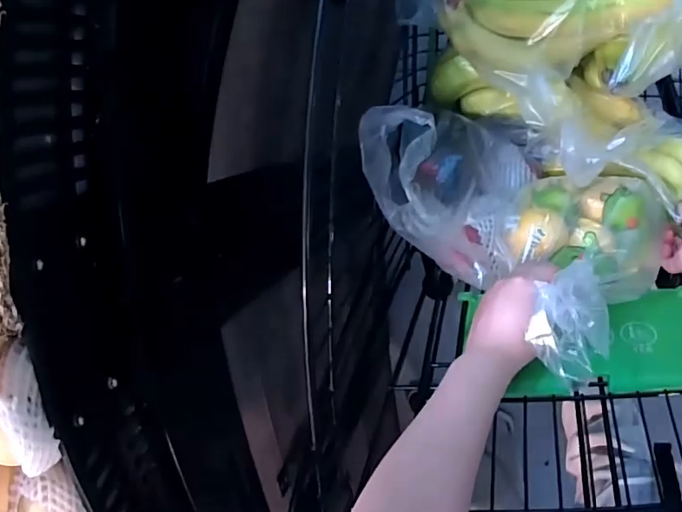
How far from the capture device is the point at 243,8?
1.582 feet

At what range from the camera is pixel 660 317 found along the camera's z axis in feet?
1.653

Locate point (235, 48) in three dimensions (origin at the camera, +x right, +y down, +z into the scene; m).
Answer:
(-0.118, -0.199, 0.497)

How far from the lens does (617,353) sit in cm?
47.4

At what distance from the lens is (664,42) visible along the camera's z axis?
0.467 metres

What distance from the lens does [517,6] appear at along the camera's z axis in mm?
483

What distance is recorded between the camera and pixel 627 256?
508mm

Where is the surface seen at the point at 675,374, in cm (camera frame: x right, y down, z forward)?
(31.7, 11.3, 43.3)

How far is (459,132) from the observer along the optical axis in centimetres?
60.8

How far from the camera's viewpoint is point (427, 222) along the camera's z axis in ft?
1.687

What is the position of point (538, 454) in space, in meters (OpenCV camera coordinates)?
(0.312, 0.327, 0.790)

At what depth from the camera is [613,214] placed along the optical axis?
53.0cm
